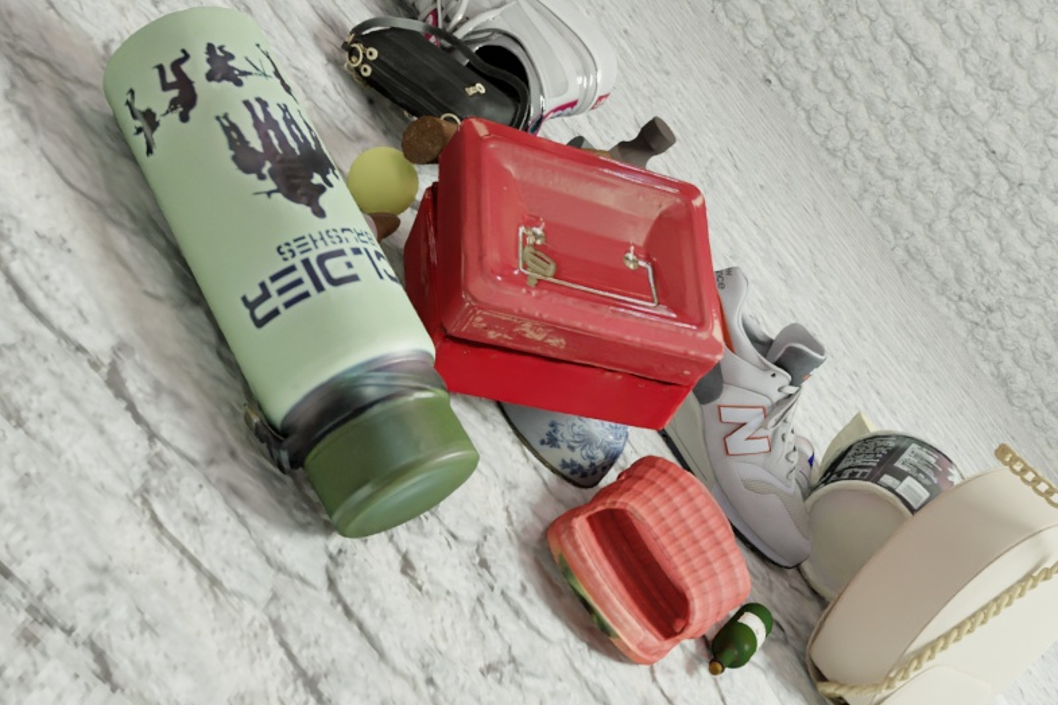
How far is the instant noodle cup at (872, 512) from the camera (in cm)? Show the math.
Edges: (805, 580), (942, 451)
True span across the line of sight ~ 14.9 cm
Span in the image = sqrt((942 - 805)**2 + (580 - 451)**2) = 188 px
Focal length ~ 1240 px
Distance from the camera = focal length * true span / span in the image = 1240 * 14.9 / 188 = 98.3 cm
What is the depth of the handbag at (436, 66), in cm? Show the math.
Edges: (359, 23), (523, 128)
True span across the line of sight ~ 12.8 cm
Span in the image = sqrt((523 - 359)**2 + (128 - 23)**2) = 195 px
Distance from the camera = focal length * true span / span in the image = 1240 * 12.8 / 195 = 81.4 cm
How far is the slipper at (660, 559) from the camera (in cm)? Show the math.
Edges: (602, 488), (705, 632)
True span across the line of sight ~ 10.4 cm
Span in the image = sqrt((705 - 602)**2 + (632 - 488)**2) = 177 px
Distance from the camera = focal length * true span / span in the image = 1240 * 10.4 / 177 = 72.9 cm
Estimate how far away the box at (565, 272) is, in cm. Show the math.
Edges: (404, 276), (715, 276)
True span across the line of sight ~ 17.1 cm
Span in the image = 715 - 404 = 311 px
Distance from the camera = focal length * true span / span in the image = 1240 * 17.1 / 311 = 68.2 cm
